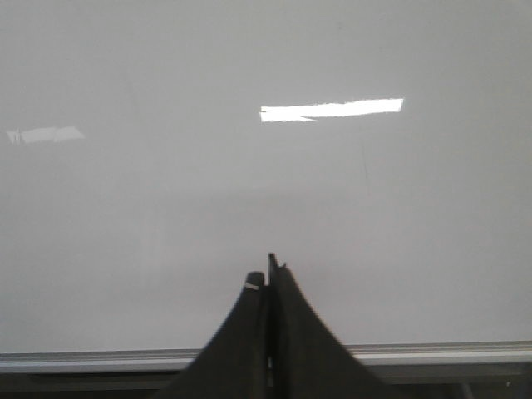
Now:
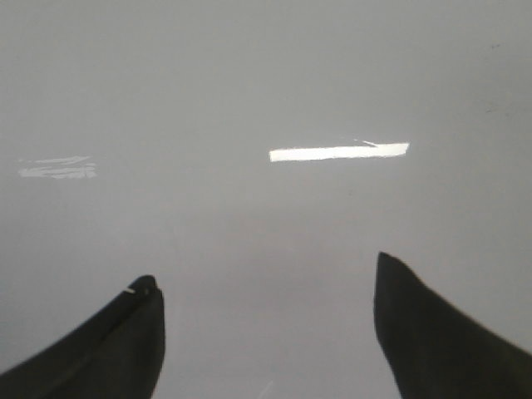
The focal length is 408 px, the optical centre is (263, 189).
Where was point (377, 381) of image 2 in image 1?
[369, 248]
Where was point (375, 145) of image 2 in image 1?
out of view
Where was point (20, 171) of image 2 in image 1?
out of view
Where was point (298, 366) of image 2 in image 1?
[280, 234]
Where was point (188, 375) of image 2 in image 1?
[155, 248]
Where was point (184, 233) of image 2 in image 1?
[143, 82]
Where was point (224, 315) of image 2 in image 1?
[194, 178]
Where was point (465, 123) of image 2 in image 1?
out of view
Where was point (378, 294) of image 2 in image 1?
on the gripper
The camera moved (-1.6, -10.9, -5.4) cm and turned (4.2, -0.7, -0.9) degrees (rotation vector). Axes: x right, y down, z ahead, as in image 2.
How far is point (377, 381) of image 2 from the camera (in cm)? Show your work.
Same point in image 1: (369, 248)
Lens distortion: small
With the camera's turn undone = (369, 248) rotated by (-4.2, 0.7, 0.9) degrees = (375, 281)
Shift in y = 281 - 381 = -100 px
Pixels from centre = 281 - 189 = 92 px
Depth = (focal length * move down - pixels from centre * move ahead) / shift = (408 * (-10.9) - 92 * (-5.4)) / (-100) = (-4447.2 - (-496.8)) / (-100) = -3950.4 / (-100) = 39.5 cm
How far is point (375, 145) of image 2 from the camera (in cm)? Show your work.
Same point in image 1: out of view, so can't triangulate
Depth by eye ~ 38.6 cm
